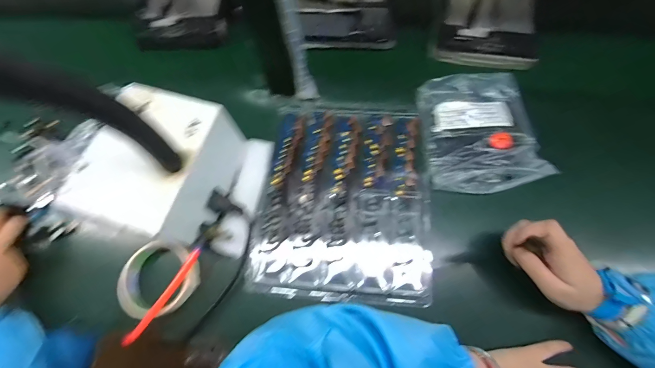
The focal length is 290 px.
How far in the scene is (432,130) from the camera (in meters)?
0.399

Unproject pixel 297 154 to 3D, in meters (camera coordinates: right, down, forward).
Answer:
(-0.042, -0.042, 0.400)

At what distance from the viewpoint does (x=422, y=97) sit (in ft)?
1.374

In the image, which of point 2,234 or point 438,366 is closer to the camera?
point 438,366

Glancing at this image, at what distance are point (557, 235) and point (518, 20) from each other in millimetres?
364

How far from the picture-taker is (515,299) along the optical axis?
33.9 cm

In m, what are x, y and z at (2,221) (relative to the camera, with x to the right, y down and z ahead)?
(-0.405, 0.047, 0.357)

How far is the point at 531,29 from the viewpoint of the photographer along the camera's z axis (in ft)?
1.443

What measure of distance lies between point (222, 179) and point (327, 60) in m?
0.329

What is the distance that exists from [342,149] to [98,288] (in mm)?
448

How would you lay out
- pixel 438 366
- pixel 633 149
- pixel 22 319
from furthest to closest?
1. pixel 633 149
2. pixel 22 319
3. pixel 438 366

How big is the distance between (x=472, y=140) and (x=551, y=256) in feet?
0.567

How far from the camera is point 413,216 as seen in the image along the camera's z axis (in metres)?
0.379

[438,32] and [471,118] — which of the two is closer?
[471,118]

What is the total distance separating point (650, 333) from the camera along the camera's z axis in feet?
0.881

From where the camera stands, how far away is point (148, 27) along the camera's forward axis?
1.579 feet

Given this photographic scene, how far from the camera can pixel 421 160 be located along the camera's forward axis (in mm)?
393

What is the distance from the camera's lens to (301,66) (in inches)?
15.05

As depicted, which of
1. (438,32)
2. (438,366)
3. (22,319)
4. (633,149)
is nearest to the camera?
(438,366)

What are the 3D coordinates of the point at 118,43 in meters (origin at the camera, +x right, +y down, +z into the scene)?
(-0.400, -0.269, 0.547)

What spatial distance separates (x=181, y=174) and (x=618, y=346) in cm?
48.0

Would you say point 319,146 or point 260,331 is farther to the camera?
point 319,146

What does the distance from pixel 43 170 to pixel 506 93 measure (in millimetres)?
661
